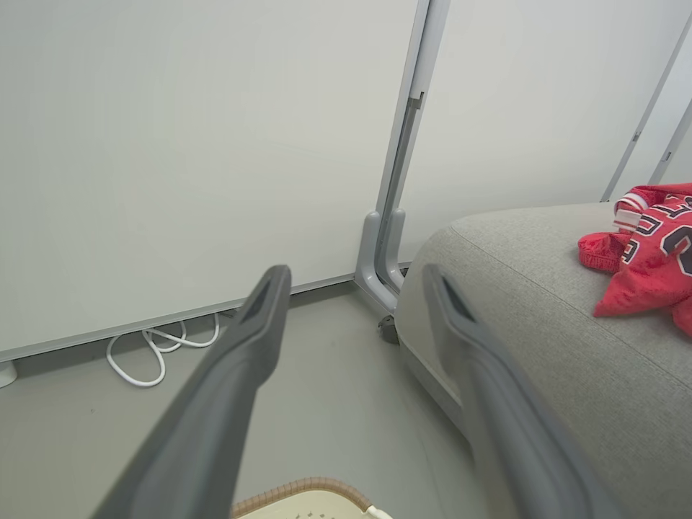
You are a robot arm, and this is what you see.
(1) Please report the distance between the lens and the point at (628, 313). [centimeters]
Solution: 35.1 cm from the camera.
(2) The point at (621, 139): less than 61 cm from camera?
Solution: Nope.
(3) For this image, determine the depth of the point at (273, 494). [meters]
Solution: The point at (273, 494) sits about 0.358 m away.
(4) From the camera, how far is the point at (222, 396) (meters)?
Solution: Close to 0.069 m.
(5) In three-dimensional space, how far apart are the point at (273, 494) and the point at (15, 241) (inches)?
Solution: Just about 18.8 in.
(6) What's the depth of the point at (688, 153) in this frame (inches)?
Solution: Close to 42.4 in.
